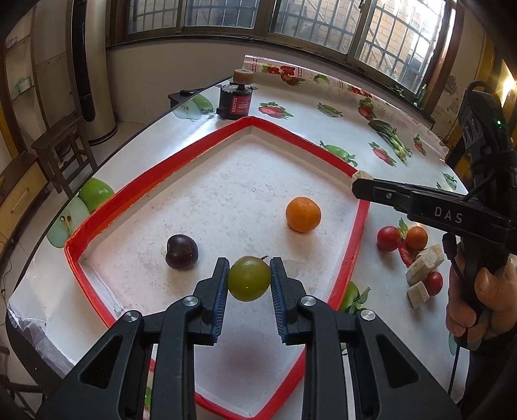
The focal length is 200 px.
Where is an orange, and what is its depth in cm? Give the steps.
Position in the image: (303, 214)
Endpoints: (303, 196), (303, 233)
Apparent size = 233 - 196 = 37 px
Actual size ~ 3.6 cm
Distance from the camera = focal length * actual size / apparent size = 200 * 3.6 / 37 = 19.5 cm
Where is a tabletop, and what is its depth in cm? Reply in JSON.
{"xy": [323, 107], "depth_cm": 47.8}
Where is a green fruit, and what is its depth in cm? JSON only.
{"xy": [249, 278], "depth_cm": 10.5}
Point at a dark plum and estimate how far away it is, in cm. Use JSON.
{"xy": [182, 252], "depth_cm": 14.2}
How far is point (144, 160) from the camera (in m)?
0.217
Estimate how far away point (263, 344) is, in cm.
12.9
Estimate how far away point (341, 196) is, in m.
0.246
